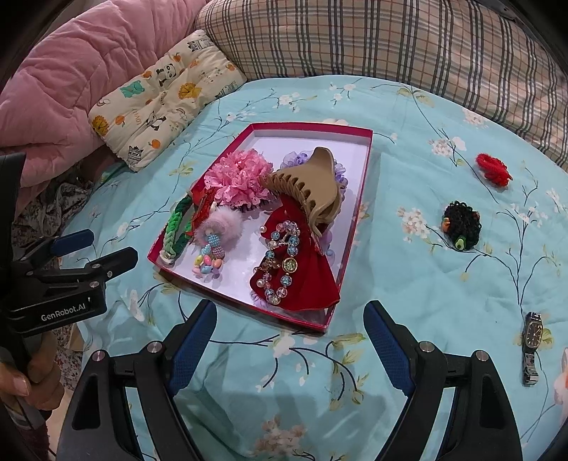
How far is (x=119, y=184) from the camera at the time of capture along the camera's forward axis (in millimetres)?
405

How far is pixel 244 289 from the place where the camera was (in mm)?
210

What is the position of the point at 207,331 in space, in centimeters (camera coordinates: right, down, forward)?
(-4.2, 4.5, 10.2)

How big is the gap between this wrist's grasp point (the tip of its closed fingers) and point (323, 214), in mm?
65

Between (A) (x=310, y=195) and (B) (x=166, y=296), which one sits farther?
(B) (x=166, y=296)

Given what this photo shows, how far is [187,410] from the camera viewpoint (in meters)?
0.139

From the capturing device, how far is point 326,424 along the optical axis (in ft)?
0.414

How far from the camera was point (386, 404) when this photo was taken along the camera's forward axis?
0.410 ft

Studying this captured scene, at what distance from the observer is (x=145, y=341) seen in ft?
0.521

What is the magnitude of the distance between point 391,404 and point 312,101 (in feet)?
1.600

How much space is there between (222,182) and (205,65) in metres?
0.493

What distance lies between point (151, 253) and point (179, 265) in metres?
0.039

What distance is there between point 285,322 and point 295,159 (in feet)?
0.584

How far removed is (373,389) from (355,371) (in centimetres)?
2.3

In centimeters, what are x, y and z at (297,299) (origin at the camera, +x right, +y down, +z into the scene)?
(0.7, 4.2, 16.1)

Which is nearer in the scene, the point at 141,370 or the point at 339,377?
the point at 141,370

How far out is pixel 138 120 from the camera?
0.384 metres

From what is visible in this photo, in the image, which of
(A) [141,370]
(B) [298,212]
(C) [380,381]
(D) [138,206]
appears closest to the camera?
(A) [141,370]

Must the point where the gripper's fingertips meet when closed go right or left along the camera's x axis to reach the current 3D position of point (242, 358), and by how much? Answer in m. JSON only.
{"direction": "left", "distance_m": 0.040}

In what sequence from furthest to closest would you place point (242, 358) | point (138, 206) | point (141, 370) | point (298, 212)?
point (138, 206)
point (298, 212)
point (242, 358)
point (141, 370)

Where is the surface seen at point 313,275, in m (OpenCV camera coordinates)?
(0.019, 0.024, 0.163)

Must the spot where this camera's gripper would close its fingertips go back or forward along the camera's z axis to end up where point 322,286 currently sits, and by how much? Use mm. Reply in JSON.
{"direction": "forward", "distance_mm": 30}

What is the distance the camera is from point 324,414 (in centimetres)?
13.2

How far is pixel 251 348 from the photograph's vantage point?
17.1 centimetres

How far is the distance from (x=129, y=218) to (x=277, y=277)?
31.6cm

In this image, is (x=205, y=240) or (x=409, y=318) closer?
(x=409, y=318)

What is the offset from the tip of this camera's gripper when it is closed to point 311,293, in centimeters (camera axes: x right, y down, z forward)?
(1.6, 0.1, 3.0)
